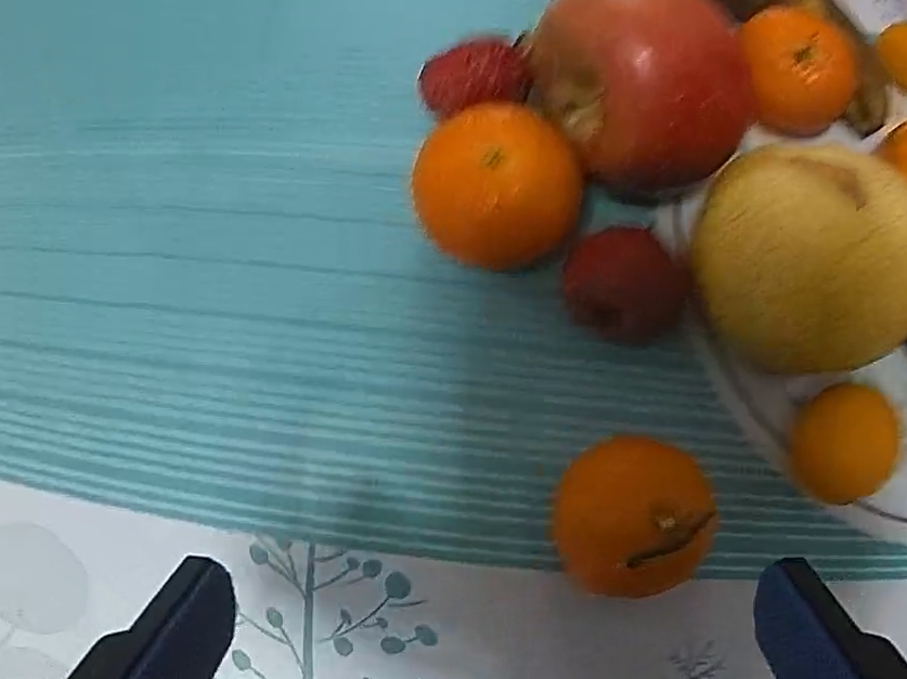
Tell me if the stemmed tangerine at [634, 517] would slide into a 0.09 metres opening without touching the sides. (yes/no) Yes.
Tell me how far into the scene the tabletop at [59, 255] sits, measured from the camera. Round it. 18 centimetres.
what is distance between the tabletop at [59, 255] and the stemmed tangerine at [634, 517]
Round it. 19 centimetres.
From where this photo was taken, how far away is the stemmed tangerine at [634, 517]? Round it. 14 centimetres.
